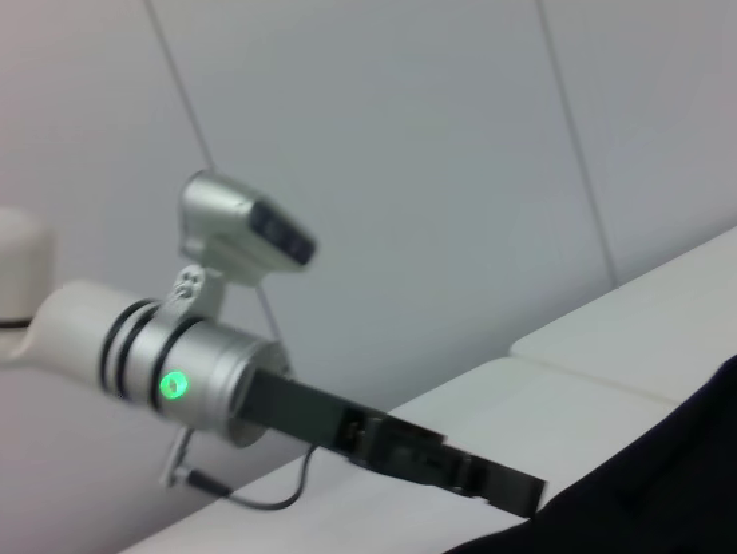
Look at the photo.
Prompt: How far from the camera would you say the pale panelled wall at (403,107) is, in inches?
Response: ~33.3in.

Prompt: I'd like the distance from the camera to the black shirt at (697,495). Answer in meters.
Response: ~0.506m.

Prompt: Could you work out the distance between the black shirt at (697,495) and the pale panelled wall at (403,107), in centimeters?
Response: ~49.1cm.

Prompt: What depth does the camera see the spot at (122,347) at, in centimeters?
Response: ~45.1cm.

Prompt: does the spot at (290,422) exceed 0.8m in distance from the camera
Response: No.

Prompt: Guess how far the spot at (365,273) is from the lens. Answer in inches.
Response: ~34.0in.

